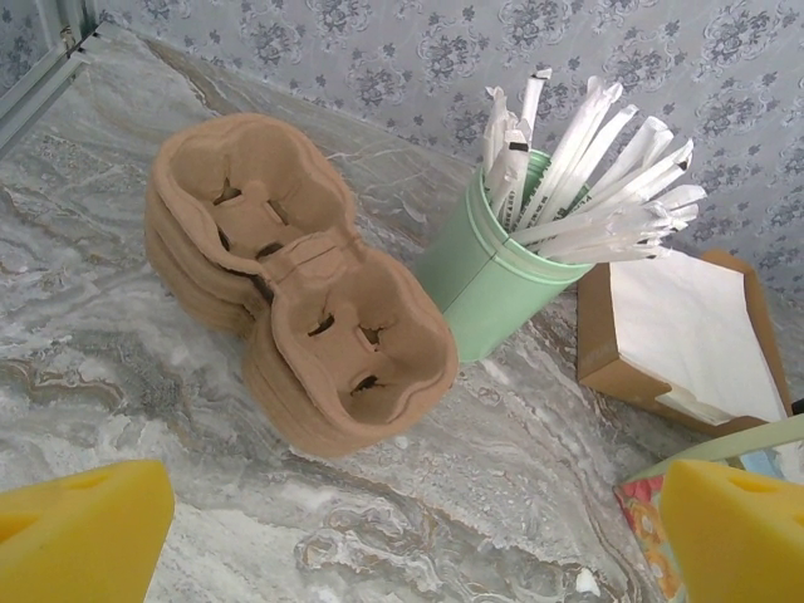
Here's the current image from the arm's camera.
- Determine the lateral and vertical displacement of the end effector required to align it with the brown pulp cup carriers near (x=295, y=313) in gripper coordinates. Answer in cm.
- 6.7 cm left, 5.5 cm down
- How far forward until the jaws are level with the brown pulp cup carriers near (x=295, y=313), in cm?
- 18.1 cm
